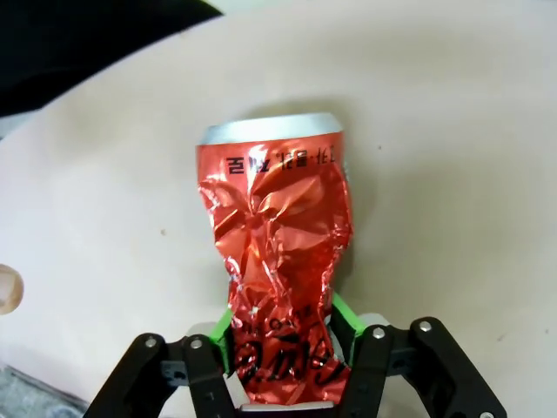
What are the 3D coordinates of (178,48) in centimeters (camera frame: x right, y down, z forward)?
(-4.6, -7.9, 13.1)

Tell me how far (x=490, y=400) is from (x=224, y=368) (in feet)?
0.295

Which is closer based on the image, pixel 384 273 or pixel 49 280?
pixel 384 273

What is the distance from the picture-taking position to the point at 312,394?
11.2 cm

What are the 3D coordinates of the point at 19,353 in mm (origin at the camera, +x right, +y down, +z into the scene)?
(-335, 179, 290)

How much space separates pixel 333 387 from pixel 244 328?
4.2 centimetres

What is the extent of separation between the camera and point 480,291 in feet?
0.421

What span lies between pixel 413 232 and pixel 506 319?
75 mm

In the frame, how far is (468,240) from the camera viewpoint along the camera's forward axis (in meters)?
0.124

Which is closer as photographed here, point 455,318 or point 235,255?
point 235,255

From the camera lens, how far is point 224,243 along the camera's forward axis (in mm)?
109

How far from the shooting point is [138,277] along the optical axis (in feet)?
0.580

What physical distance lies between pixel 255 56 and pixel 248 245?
0.080m

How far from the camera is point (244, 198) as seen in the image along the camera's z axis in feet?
0.335

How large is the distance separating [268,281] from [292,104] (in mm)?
72

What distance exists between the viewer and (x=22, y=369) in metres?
0.310

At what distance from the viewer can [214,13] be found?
124 mm

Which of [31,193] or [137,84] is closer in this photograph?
[137,84]

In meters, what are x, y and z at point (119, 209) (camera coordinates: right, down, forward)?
(-0.088, -0.004, 0.166)

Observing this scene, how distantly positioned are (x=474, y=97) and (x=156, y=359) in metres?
0.156

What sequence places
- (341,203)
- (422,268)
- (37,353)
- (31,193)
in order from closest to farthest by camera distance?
(341,203)
(422,268)
(31,193)
(37,353)

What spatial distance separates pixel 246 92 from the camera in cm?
13.0

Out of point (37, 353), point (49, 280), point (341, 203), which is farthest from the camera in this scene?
point (37, 353)
